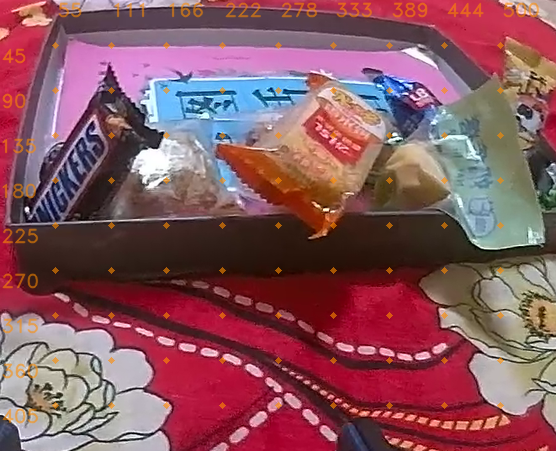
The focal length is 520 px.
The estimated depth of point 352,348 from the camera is 20.3 cm.
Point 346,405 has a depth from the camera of 18.3 cm.
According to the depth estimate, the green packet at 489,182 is 22.1 cm from the camera.
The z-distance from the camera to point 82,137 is 19.3 cm.
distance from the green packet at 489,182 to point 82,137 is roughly 17.4 cm
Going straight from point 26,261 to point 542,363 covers 22.9 cm.
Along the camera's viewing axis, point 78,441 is 15.0 cm out.
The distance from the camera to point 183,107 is 30.9 cm.
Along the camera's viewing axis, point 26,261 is 19.0 cm out.
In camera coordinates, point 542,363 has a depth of 21.1 cm.
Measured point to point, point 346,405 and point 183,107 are 20.4 cm apart.
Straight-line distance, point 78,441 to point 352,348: 11.0 cm.
